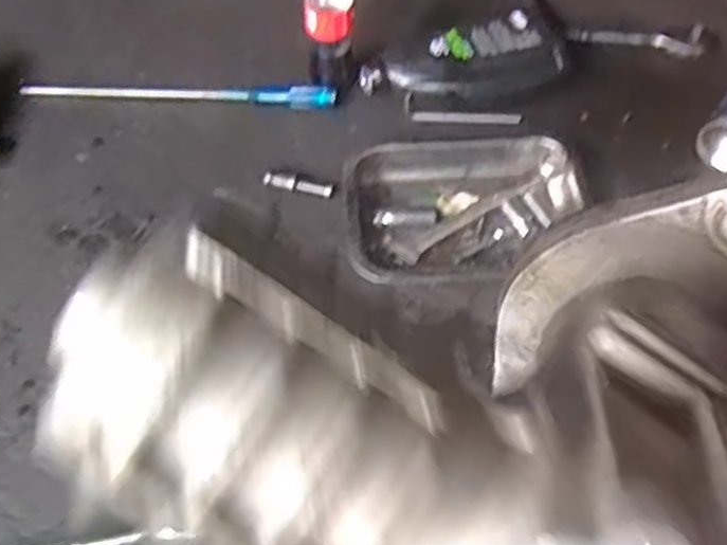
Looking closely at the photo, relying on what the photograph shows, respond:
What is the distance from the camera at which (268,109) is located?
0.96 m

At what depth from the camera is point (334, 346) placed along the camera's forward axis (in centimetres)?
9.5

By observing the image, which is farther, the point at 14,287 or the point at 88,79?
the point at 88,79

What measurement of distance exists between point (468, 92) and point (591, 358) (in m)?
0.85

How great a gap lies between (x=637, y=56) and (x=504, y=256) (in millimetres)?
348

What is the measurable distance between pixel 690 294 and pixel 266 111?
2.698ft

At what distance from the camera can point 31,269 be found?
85.7 centimetres

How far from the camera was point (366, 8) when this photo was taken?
1079mm

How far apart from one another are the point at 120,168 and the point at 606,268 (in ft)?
2.71

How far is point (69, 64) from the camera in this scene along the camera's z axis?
3.477ft

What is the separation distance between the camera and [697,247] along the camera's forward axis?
7.27 inches

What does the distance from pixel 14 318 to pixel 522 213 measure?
0.54 m

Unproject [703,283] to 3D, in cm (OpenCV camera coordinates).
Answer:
(7.7, 0.2, 18.3)

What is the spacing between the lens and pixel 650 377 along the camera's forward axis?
12.4cm

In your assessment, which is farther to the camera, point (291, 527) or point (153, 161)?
point (153, 161)

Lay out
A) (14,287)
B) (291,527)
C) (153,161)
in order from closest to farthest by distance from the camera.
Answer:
(291,527) < (14,287) < (153,161)

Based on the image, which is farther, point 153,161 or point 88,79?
point 88,79

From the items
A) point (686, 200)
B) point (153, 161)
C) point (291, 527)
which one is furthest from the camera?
point (153, 161)

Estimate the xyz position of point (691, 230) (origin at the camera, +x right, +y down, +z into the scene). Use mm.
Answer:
(75, -10, 185)

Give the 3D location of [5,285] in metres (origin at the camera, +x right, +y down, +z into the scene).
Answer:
(-0.380, 0.013, 0.848)

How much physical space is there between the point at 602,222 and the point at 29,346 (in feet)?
2.40

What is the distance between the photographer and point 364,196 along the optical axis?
883 mm

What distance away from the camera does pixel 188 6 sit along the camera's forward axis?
1.07 meters
